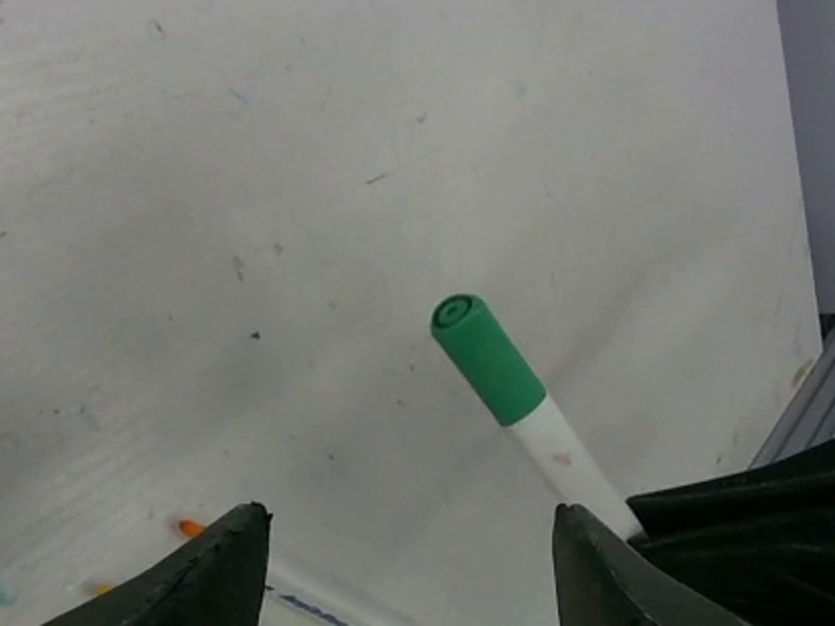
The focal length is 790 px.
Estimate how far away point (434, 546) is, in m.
0.294
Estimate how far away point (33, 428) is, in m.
0.186
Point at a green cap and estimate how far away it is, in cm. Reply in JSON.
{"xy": [472, 338], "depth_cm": 15.6}
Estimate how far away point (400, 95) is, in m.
0.270
